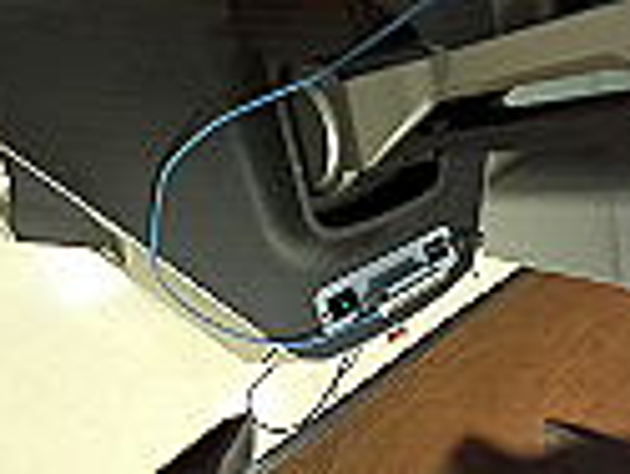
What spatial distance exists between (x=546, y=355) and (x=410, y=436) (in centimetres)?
61.0

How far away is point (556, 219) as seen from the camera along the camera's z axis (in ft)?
3.381

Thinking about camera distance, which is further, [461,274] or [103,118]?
[461,274]

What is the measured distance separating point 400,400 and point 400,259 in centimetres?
67.1

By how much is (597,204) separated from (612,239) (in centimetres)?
8.4

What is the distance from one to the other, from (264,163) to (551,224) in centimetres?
84.8

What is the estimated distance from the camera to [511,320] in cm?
133.0

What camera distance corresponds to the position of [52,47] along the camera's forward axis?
375mm

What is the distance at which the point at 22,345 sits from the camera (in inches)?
25.83

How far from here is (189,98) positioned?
417 millimetres

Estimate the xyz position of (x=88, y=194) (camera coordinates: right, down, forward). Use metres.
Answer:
(-0.183, -0.035, 0.373)

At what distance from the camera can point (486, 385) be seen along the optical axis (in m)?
1.297

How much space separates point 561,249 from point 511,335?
384mm

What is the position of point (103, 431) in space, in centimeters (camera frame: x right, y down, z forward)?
(-33.1, 30.5, 72.2)

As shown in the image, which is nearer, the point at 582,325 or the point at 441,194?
the point at 441,194

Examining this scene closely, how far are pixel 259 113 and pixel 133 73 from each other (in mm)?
114

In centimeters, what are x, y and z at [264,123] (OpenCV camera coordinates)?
(-4.8, -10.8, 43.6)

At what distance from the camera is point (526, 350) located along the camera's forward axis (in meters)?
1.390

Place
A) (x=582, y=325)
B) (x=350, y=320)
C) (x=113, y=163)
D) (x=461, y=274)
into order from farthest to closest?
(x=582, y=325), (x=461, y=274), (x=350, y=320), (x=113, y=163)

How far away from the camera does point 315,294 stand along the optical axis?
492mm

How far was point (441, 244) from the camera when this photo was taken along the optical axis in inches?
23.69

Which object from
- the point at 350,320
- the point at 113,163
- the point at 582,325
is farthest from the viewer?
the point at 582,325

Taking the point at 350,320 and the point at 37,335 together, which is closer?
the point at 350,320
